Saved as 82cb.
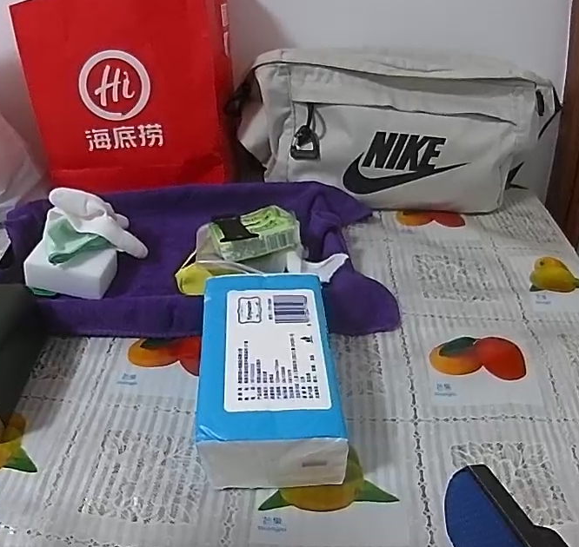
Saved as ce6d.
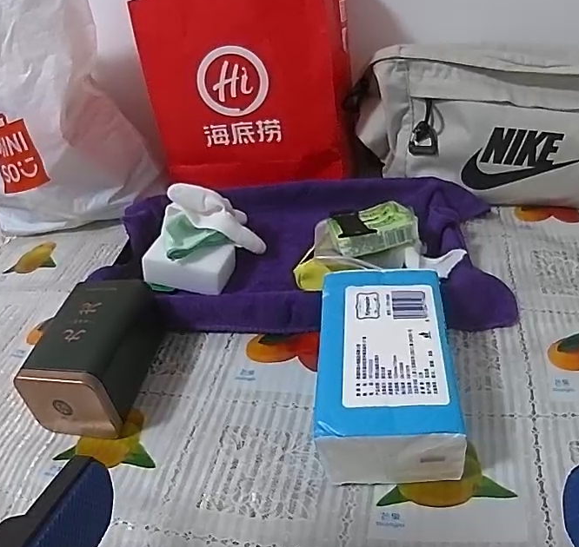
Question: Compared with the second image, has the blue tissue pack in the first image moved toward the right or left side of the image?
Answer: left

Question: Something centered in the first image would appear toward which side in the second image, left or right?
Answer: right

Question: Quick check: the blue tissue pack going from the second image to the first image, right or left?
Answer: left

